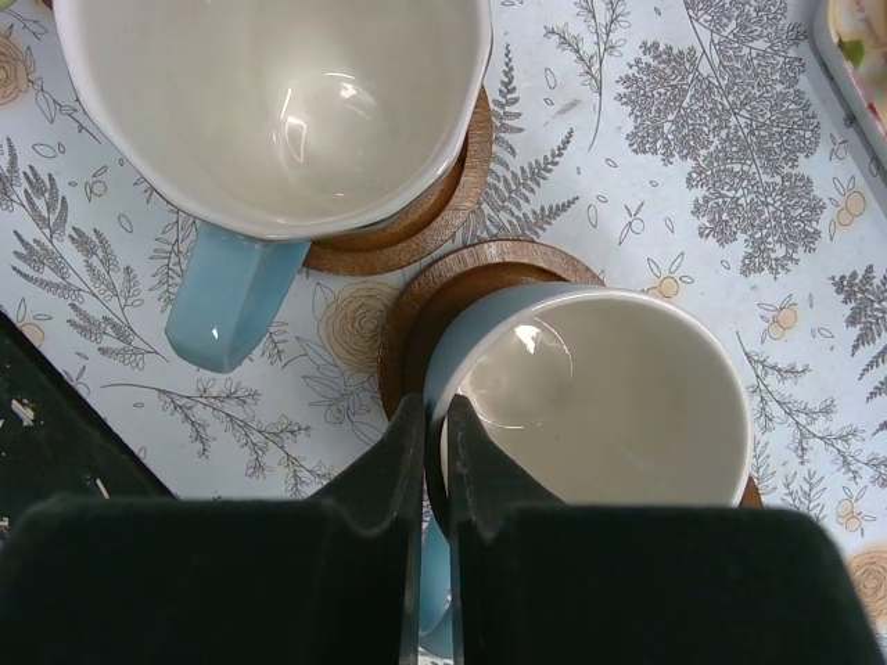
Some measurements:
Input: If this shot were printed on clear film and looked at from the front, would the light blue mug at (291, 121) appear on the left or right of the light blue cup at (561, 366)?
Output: left
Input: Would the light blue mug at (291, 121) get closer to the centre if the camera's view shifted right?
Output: no
